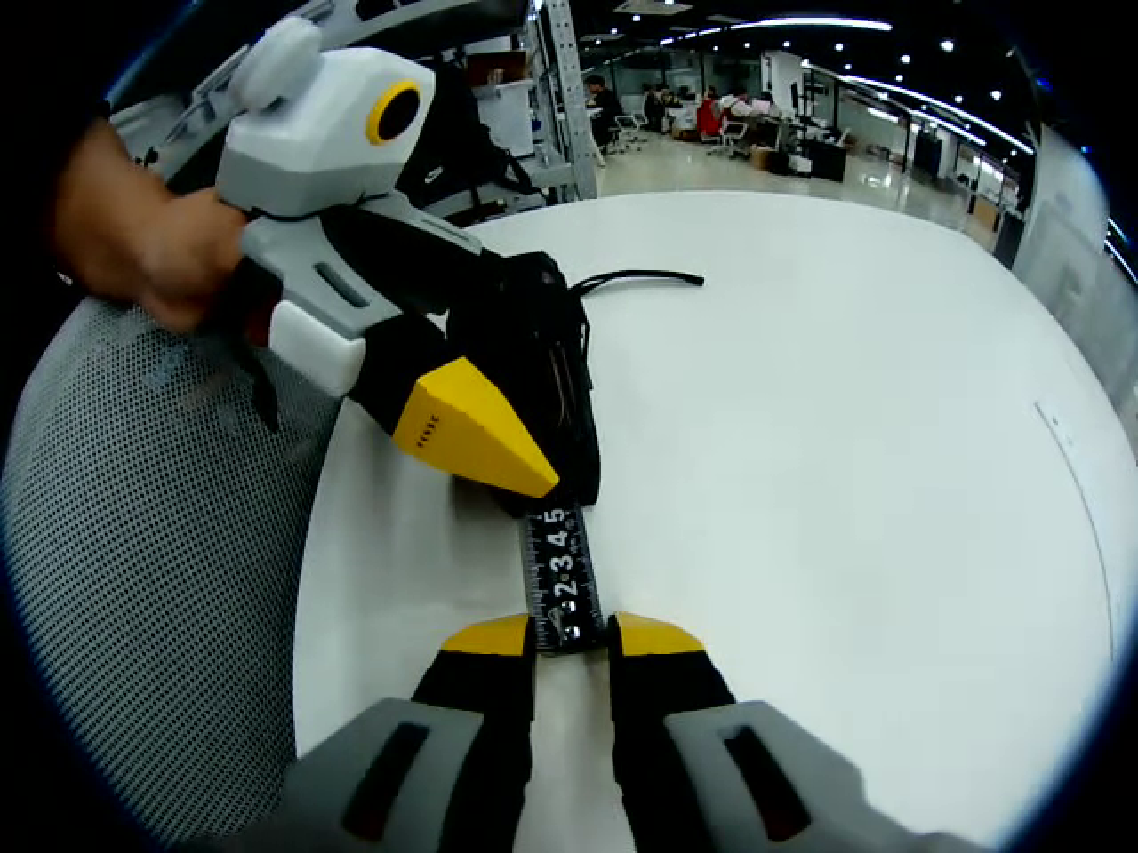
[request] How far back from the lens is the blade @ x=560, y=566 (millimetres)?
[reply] 126 millimetres.
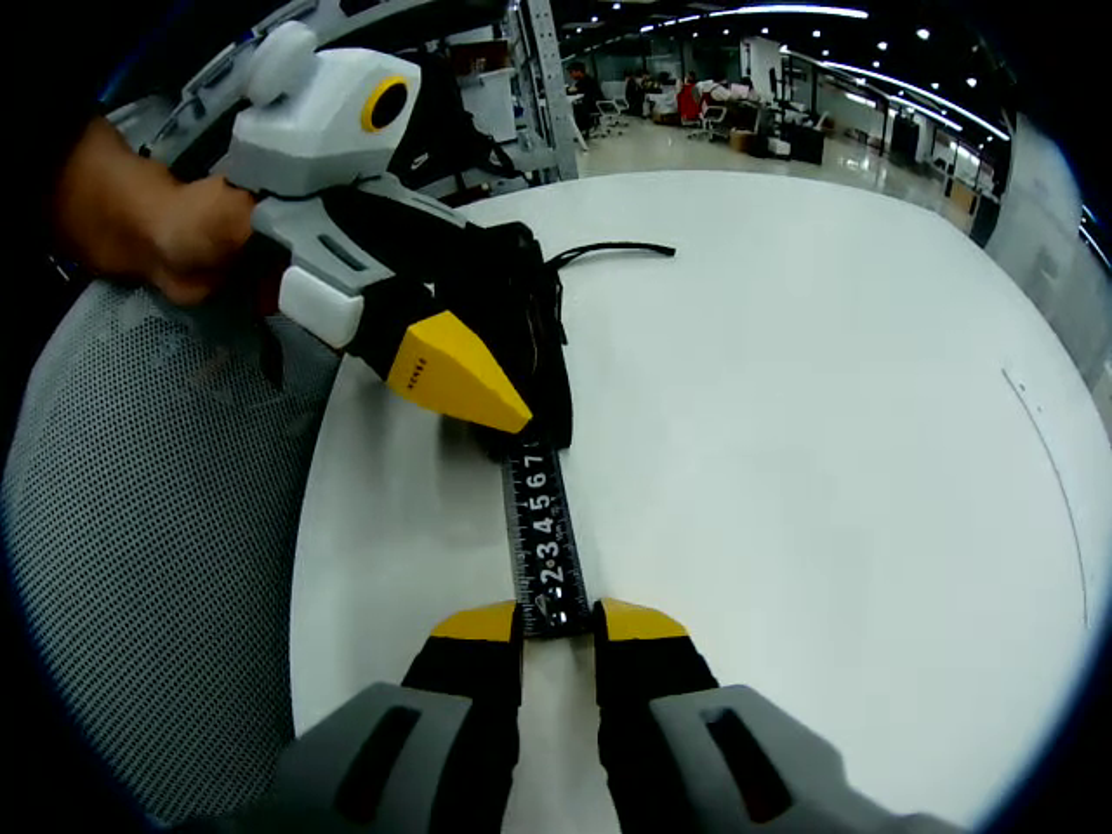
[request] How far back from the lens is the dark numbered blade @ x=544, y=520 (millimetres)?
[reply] 136 millimetres.
